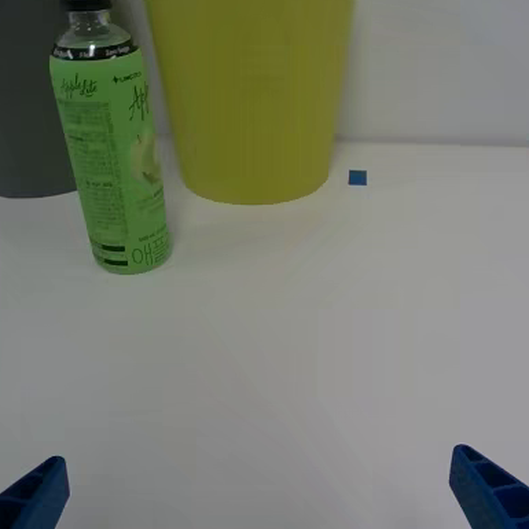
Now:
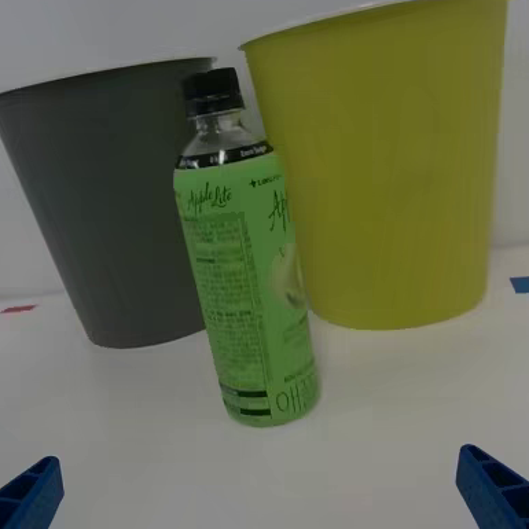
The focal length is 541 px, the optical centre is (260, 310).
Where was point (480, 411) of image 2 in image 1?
[283, 275]
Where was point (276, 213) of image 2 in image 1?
[136, 105]
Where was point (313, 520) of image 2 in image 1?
[145, 340]
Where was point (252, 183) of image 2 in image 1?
[114, 79]
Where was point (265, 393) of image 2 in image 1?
[124, 248]
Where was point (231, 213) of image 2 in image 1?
[97, 102]
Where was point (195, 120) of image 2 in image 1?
[69, 15]
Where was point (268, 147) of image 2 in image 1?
[131, 47]
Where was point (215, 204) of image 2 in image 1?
[83, 93]
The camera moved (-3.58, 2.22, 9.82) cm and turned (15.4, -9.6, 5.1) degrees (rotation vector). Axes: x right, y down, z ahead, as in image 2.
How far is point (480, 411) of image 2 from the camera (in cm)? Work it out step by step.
In image 1: (283, 275)
Lens distortion: small
Without the rotation = (283, 275) rotated by (-15.4, 9.6, -5.1) degrees = (380, 417)
Parallax in x = 380 − 480 = -100 px
Pixels from centre = 380 − 260 = 120 px
Depth = (focal length × move right − pixels from centre × move ahead) / parallax = (541 × (-3.58) − 120 × 9.82) / (-100) = (-1936.78 − 1178.4) / (-100) = -3115.18 / (-100) = 31.2 cm
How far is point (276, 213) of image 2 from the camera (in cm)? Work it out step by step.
In image 1: (136, 105)
Lens distortion: small
Without the rotation = (136, 105) rotated by (-15.4, 9.6, -5.1) degrees = (224, 269)
Parallax in y = 269 − 213 = 56 px
Pixels from centre = 269 − 310 = -41 px
Depth = (focal length × move down − pixels from centre × move ahead) / parallax = (541 × 2.22 − (-41) × 9.82) / 56 = (1201.02 − (-402.62)) / 56 = 1603.64 / 56 = 28.6 cm
